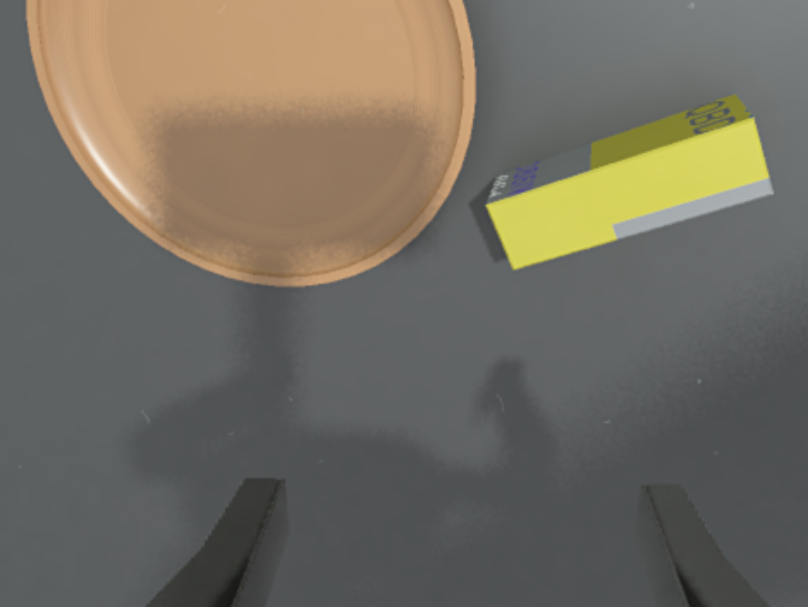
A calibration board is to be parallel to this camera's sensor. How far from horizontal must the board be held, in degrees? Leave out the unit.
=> 34
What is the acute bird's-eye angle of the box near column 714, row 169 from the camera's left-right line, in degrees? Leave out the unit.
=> 25
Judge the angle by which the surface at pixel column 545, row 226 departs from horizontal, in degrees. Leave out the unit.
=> 0
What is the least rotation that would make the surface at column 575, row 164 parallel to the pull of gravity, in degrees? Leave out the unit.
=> 0
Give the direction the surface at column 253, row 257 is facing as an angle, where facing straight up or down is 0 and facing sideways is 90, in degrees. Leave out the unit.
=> 27
